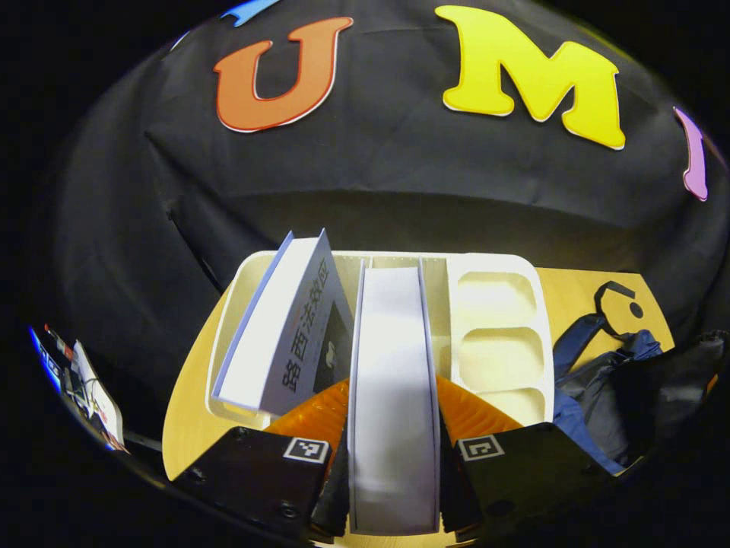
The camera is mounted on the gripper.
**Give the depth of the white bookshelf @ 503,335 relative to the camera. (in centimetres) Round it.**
19 centimeters

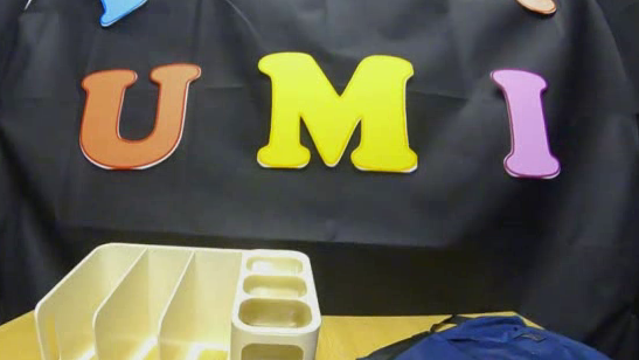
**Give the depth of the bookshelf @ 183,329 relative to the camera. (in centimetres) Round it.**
46 centimeters

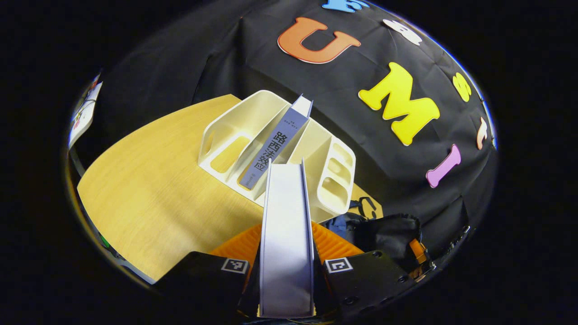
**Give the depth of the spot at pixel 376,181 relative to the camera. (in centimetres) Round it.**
64 centimeters

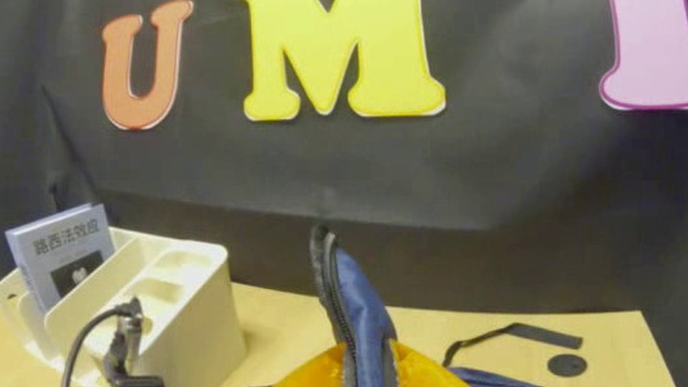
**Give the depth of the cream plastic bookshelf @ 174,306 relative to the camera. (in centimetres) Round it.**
43 centimeters

